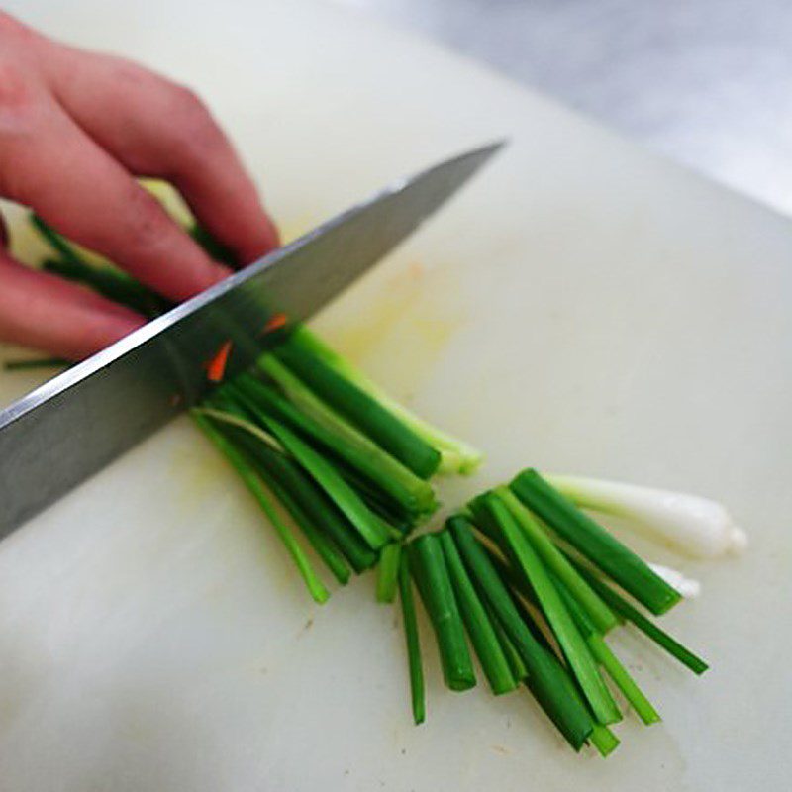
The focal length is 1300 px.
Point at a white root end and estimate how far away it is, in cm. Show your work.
Location: (660, 514)
Edges: (549, 478), (747, 542)
Size in pixels = √((747 - 549)² + (542 - 478)²) = 208 px
Physical size ≈ 4.3 cm
Depth = focal length · physical size / size in pixels = 1300 · 4.3 / 208 = 26.9 cm
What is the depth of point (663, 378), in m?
0.299
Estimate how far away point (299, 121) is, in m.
0.350
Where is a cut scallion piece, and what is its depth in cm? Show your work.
Location: (552, 609)
Edges: (489, 492), (614, 722)
Size in pixels = √((614 - 489)² + (722 - 492)²) = 262 px
Physical size ≈ 5.0 cm
Depth = focal length · physical size / size in pixels = 1300 · 5.0 / 262 = 24.8 cm
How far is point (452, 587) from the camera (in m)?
0.257
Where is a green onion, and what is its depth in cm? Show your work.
Location: (524, 640)
Edges: (452, 517), (583, 742)
Size in pixels = √((583 - 452)² + (742 - 517)²) = 260 px
Physical size ≈ 5.0 cm
Depth = focal length · physical size / size in pixels = 1300 · 5.0 / 260 = 25.0 cm
